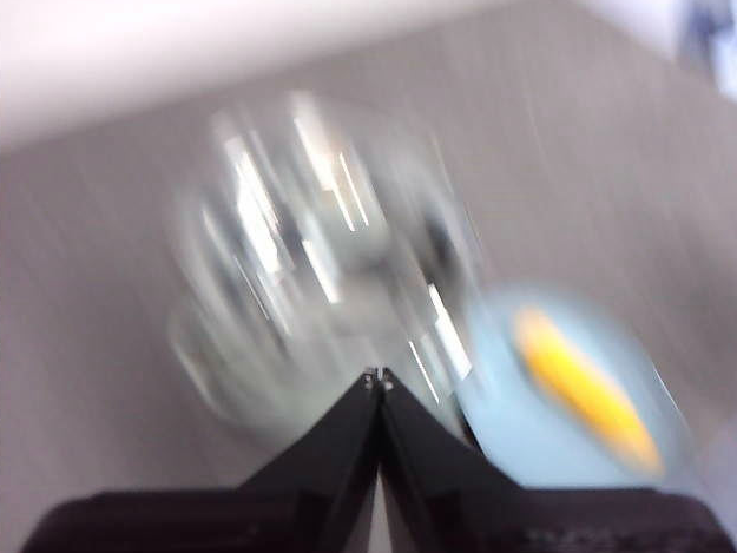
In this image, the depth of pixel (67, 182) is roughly 67.1 cm.
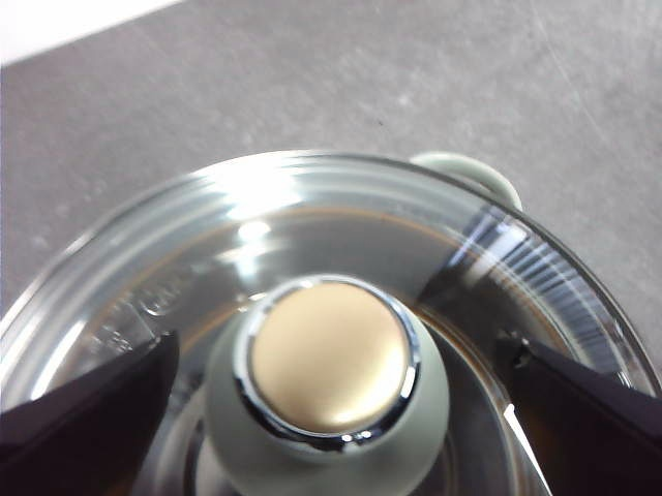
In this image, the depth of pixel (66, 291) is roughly 18.6 cm.
